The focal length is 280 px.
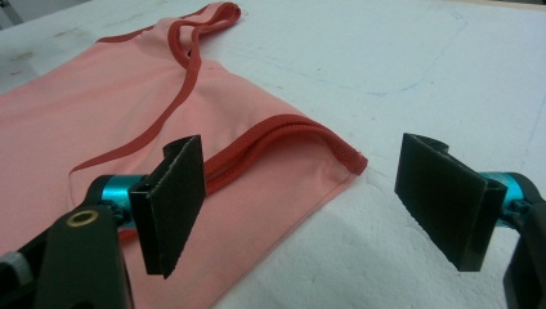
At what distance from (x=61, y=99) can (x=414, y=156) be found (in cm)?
29.5

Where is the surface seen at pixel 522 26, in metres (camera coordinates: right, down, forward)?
(0.220, -0.112, 0.245)

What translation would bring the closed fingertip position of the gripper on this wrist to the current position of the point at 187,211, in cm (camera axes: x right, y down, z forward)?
(-3.4, 1.1, -2.9)

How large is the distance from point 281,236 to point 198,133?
8.5 centimetres

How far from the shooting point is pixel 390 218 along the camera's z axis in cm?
13.2

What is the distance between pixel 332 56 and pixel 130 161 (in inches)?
7.32

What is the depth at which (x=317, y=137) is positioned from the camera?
151mm

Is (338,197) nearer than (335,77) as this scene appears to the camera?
Yes

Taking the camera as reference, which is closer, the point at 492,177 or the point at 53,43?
the point at 492,177

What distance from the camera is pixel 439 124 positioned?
0.17 m

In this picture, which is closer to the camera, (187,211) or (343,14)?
(187,211)

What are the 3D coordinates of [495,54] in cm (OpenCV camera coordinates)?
(17.6, -7.9, 21.9)

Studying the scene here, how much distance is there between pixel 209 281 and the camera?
0.12 m

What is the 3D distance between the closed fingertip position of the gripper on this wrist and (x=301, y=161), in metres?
0.04

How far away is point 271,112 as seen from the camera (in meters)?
0.16

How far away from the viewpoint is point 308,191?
0.15 meters

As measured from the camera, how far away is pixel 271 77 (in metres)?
0.24

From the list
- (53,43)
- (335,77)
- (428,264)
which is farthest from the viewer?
(53,43)

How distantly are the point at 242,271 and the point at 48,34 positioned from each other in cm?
48.6

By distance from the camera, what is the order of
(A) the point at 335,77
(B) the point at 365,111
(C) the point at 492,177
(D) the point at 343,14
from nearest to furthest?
(C) the point at 492,177
(B) the point at 365,111
(A) the point at 335,77
(D) the point at 343,14

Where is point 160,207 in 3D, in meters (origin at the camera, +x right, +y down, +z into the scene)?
(-0.027, 0.013, 0.068)

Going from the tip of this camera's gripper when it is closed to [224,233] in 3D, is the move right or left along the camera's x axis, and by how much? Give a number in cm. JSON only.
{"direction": "left", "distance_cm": 3.2}

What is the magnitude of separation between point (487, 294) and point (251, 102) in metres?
0.14

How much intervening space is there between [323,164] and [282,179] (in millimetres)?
24

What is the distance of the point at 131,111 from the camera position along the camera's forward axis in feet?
0.74

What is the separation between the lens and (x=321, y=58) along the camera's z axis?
24.9 cm

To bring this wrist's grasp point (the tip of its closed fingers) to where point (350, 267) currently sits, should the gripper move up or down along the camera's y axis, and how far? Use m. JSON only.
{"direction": "down", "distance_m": 0.041}
